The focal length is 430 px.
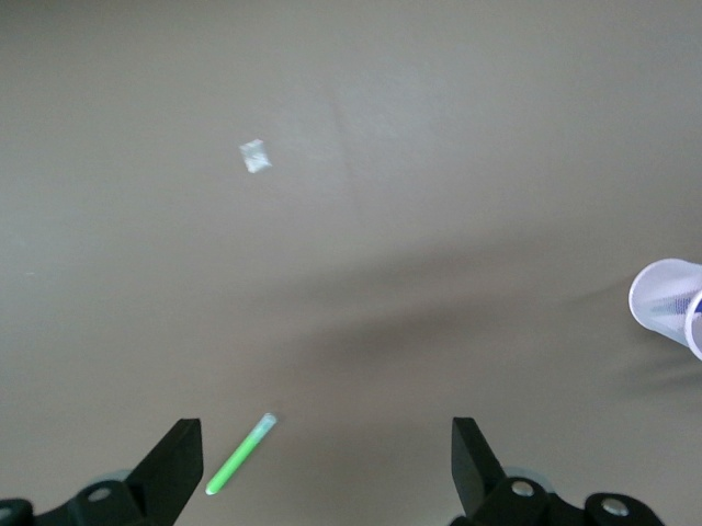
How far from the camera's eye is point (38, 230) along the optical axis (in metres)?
0.482

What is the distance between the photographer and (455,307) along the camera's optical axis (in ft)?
1.565

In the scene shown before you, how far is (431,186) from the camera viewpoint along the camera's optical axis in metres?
0.449

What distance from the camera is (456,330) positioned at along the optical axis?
1.583 ft

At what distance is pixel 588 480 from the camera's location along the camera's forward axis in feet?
1.691

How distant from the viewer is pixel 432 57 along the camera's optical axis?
1.383ft

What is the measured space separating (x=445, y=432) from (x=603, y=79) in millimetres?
420

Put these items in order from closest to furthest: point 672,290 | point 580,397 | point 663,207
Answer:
point 672,290 → point 663,207 → point 580,397

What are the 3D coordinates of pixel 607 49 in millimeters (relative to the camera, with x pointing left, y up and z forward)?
(-247, 213, 412)

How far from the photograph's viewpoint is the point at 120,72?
440mm

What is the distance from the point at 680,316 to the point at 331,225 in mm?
350

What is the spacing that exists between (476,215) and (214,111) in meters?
0.298

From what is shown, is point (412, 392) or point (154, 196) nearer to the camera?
point (154, 196)

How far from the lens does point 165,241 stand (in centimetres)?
47.7

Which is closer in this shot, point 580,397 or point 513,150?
point 513,150

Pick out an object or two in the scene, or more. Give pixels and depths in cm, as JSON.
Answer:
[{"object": "green pen", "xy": [239, 455], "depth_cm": 52.4}, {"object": "holder", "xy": [669, 305], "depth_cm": 40.9}, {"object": "small pale scrap", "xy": [253, 156], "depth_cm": 45.2}]

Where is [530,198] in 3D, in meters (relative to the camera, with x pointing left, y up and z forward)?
(-0.185, 0.073, 0.447)

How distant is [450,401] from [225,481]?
0.302 metres
